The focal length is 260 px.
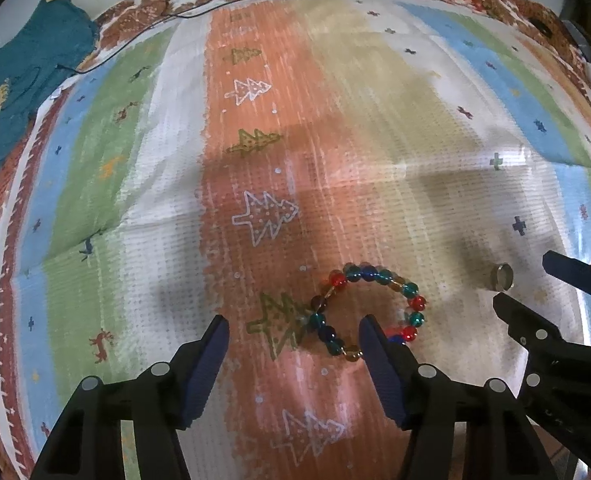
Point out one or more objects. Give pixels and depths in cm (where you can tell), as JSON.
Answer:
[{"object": "thin black cable", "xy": [180, 16]}, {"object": "teal garment", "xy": [33, 64]}, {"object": "striped cloth", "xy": [289, 105], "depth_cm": 19.5}]

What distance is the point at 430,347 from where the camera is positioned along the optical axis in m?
0.130

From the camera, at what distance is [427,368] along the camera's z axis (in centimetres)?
7.1

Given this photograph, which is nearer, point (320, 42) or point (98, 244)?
point (98, 244)

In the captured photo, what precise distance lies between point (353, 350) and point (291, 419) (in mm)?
53

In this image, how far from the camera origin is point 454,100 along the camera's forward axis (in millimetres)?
188

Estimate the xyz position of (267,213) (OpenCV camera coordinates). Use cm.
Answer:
(-1.8, -1.7, 16.3)

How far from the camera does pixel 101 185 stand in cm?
18.4

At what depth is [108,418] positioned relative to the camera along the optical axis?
0.166ft

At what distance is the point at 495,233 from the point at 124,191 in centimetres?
29.0

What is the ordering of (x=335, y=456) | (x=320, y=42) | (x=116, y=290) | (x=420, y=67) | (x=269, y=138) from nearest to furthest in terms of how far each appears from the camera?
(x=335, y=456) < (x=116, y=290) < (x=269, y=138) < (x=420, y=67) < (x=320, y=42)

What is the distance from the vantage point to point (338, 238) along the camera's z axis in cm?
15.6

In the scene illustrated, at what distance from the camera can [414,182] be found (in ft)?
0.537

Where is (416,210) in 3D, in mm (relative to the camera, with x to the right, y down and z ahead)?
(80, -20, 158)

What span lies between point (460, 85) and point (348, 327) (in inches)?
10.60

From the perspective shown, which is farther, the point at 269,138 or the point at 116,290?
the point at 269,138

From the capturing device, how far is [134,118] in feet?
0.691

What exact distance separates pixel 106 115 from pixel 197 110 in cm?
14.5
